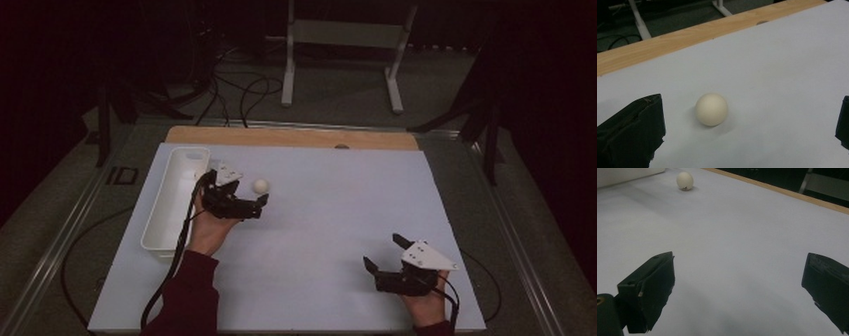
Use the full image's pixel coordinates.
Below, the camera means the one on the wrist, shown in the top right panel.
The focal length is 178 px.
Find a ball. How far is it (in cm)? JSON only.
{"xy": [711, 109], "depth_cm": 20.2}
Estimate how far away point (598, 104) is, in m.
0.24
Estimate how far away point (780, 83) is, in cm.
27.6
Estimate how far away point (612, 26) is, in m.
1.50
